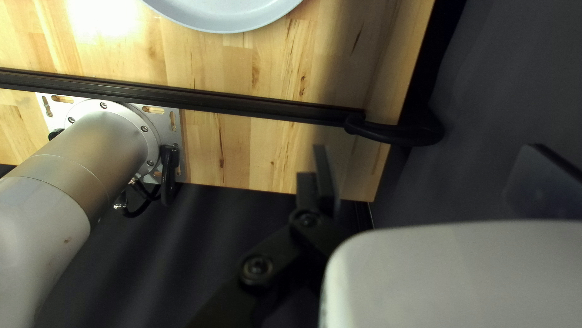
Between the surface at (422, 298) and the surface at (443, 220), the one more in the foreground is the surface at (422, 298).
Between the surface at (19, 46) and the surface at (440, 239), the one more in the foreground is the surface at (440, 239).
Between the surface at (178, 283) and the surface at (463, 82), the one more in the foreground is the surface at (463, 82).
